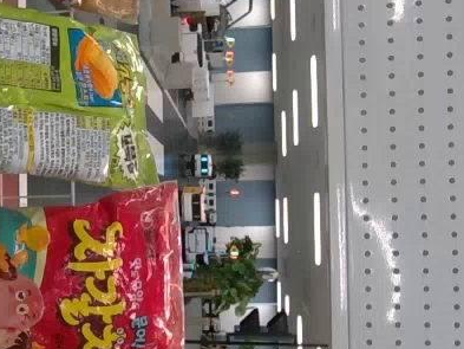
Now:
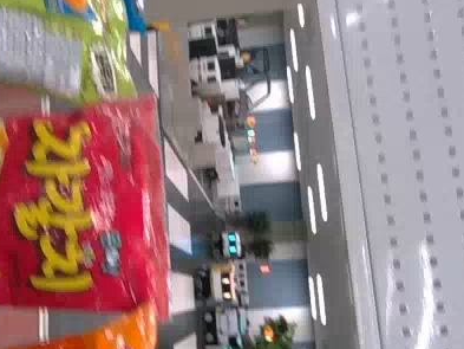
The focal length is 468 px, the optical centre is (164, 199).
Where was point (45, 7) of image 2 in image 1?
[78, 101]
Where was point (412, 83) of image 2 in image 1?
[401, 186]
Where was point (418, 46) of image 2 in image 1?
[410, 152]
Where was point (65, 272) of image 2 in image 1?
out of view
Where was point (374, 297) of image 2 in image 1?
out of view
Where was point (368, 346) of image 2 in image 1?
out of view
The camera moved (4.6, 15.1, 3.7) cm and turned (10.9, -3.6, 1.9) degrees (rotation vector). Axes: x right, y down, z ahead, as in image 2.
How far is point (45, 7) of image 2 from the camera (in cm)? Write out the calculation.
In image 1: (78, 101)
Lens distortion: small
Corrected for the turn = (78, 101) rotated by (-10.9, 3.6, -1.9) degrees = (108, 194)
Disparity in y = 194 − 7 = 187 px
Pixels from centre = 194 − 199 = -5 px
Depth = (focal length × move down − pixels from centre × move ahead) / disparity = (468 × 15.1 − (-5) × 3.7) / 187 = (7066.8 − (-18.5)) / 187 = 7085.3 / 187 = 37.9 cm
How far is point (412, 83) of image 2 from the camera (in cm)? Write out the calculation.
In image 1: (401, 186)
Lens distortion: small
Corrected for the turn = (401, 186) rotated by (-10.9, 3.6, -1.9) degrees = (443, 268)
Disparity in y = 268 − 83 = 185 px
Pixels from centre = 268 − 199 = 69 px
Depth = (focal length × move down − pixels from centre × move ahead) / disparity = (468 × 15.1 − 69 × 3.7) / 185 = (7066.8 − 255.3) / 185 = 6811.5 / 185 = 36.8 cm
